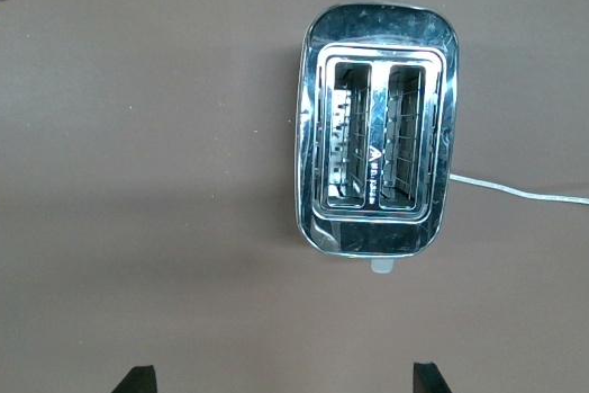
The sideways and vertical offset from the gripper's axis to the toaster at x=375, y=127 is 7 cm right and 11 cm up.
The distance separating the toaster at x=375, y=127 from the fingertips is 30 cm.
